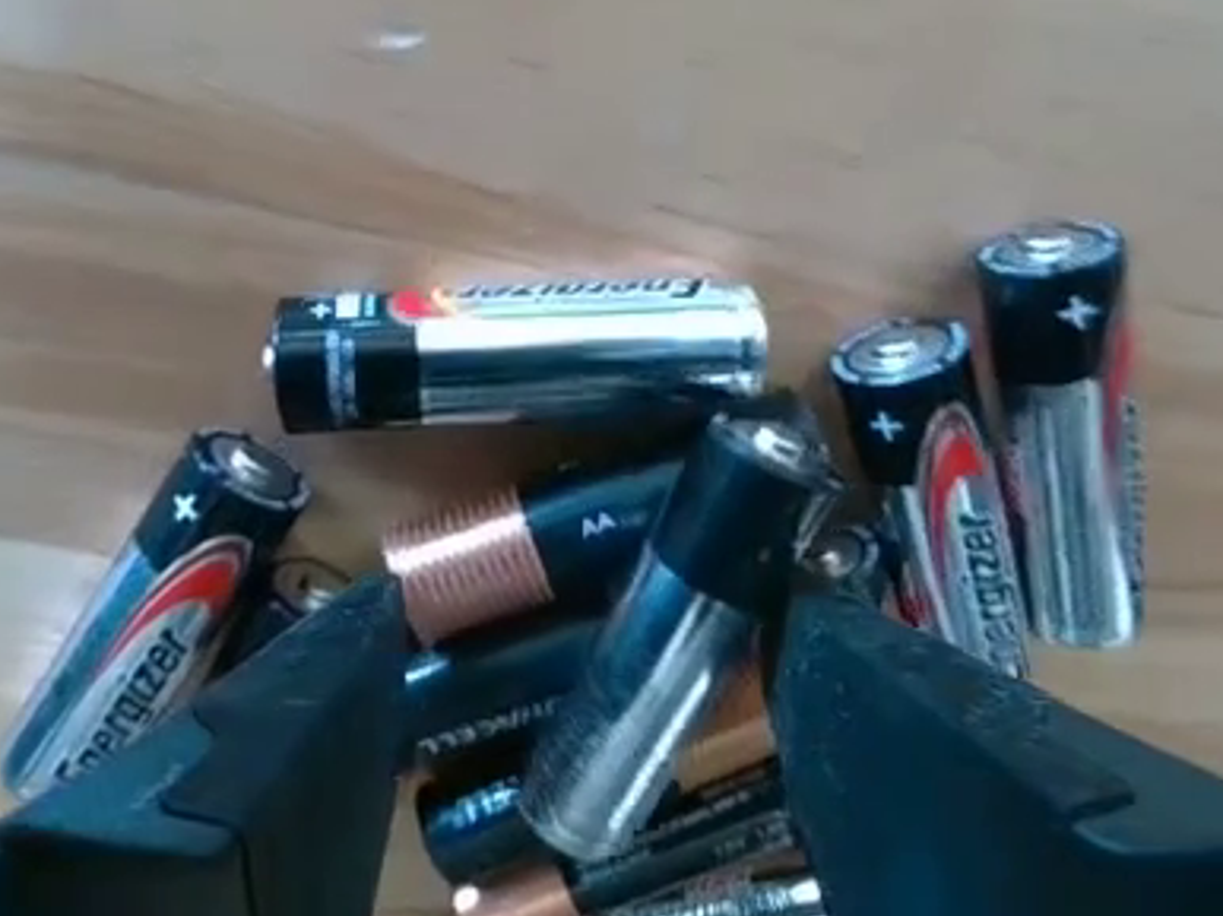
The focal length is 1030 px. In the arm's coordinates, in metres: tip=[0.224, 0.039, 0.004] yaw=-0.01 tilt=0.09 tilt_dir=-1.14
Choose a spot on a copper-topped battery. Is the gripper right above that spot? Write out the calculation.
Copper-topped battery: pixel (518, 549)
Where the gripper would land: (598, 613)
Error right in the picture ~ -0.008 m
Error up in the picture ~ 0.005 m
Picture right, in the arm's axes = (cos(yaw), sin(yaw)) = (cos(-0.01), sin(-0.01)) = (1.000, -0.010)
Picture up, in the arm's axes = (-sin(yaw), cos(yaw)) = (0.010, 1.000)
Move = error right * picture right + error up * picture up = -0.008 * (1.000, -0.010) + 0.005 * (0.010, 1.000) = (-0.008, 0.005) m
Goal = tip + move = (0.224, 0.039) + (-0.008, 0.005) = (0.216, 0.044) m
Length of the move = sqrt((-0.008)**2 + 0.005**2) = 0.009 m
Lined up (within 0.02 m)? 0.009 < 0.02, so yes
